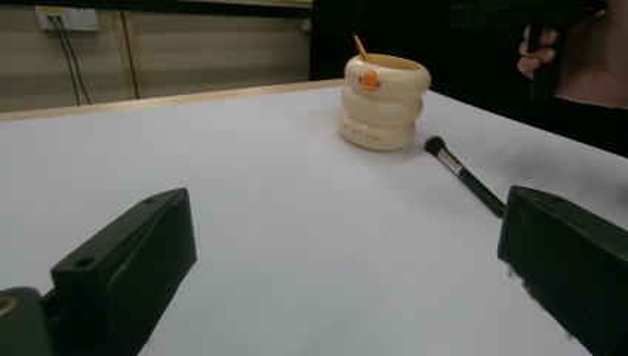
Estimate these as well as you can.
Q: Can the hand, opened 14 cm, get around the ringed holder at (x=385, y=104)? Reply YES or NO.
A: YES
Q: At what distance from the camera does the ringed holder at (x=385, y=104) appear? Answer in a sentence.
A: The depth of the ringed holder at (x=385, y=104) is 36.4 cm.
